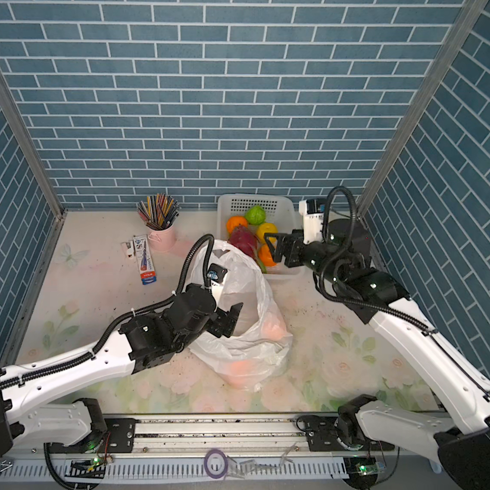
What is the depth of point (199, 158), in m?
1.094
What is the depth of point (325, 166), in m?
1.118
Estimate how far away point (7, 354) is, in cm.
92.8
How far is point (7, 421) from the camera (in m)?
0.392
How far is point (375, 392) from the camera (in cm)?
82.1
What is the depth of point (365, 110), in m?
0.962
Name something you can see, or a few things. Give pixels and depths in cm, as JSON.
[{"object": "colored pencils bundle", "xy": [158, 211], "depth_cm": 105.5}, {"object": "aluminium base rail", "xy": [253, 455], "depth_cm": 72.6}, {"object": "pink pencil cup", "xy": [163, 240], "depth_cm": 105.0}, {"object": "purple tape roll", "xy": [212, 451], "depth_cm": 73.6}, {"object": "toothpaste box", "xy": [144, 256], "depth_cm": 107.9}, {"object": "small white eraser box", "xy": [128, 251], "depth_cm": 108.4}]
